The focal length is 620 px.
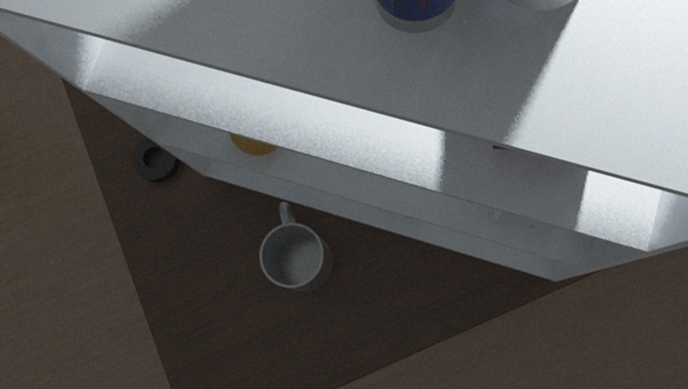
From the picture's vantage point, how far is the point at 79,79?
21.62 inches

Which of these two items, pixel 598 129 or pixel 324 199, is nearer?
pixel 598 129

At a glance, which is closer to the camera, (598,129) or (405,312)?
(598,129)

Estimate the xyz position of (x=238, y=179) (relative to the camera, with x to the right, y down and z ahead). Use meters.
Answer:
(-0.149, -0.021, 0.885)

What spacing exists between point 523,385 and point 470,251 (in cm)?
73.0

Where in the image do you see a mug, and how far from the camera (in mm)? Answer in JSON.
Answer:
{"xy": [295, 254], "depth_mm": 858}

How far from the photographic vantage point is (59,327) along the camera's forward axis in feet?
5.120

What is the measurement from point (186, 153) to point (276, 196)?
0.459 ft

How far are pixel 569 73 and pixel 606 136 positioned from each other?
0.040 m

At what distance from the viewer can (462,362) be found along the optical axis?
4.735 feet

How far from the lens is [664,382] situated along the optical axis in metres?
1.390

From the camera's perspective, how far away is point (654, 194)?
1.609 feet

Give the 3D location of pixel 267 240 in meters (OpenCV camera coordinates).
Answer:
(-0.095, 0.057, 0.775)

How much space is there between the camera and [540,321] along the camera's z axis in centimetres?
144.3

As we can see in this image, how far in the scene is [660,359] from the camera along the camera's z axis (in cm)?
140.0

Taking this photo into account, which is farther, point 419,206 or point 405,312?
point 405,312

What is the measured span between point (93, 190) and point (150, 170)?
2.709 feet

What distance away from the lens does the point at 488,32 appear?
0.353m
